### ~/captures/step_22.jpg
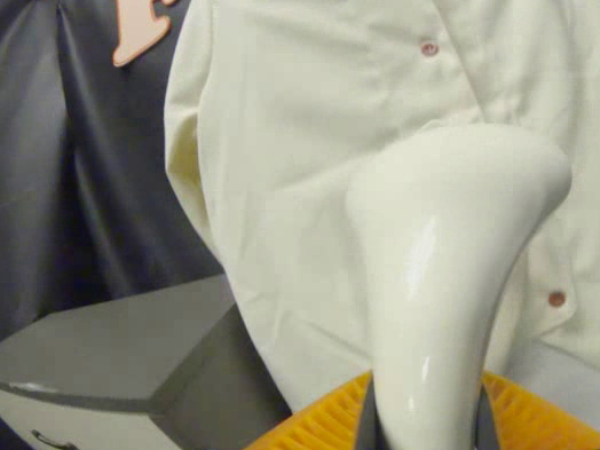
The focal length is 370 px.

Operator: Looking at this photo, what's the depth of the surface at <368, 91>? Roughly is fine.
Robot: 10 in.
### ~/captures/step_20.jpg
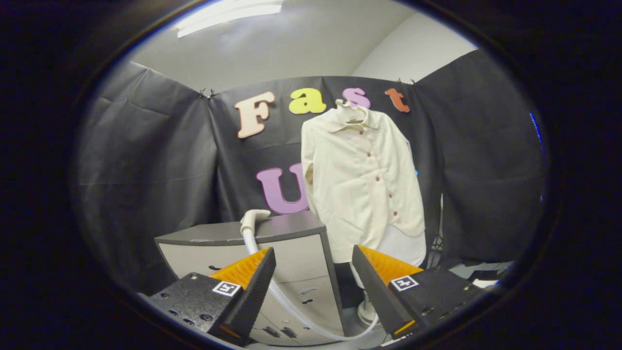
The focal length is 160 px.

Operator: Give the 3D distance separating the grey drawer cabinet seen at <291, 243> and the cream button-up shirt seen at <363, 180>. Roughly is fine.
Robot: 14 in.
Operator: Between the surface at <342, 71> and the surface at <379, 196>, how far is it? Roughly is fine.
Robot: 94 in.
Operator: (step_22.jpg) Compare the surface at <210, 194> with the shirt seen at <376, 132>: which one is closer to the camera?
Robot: The shirt seen at <376, 132>.
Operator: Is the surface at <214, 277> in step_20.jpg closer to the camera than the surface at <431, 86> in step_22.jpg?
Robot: Yes.
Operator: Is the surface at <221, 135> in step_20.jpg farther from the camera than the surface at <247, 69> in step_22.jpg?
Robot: Yes.
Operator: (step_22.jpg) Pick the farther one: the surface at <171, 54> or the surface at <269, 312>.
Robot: The surface at <171, 54>.
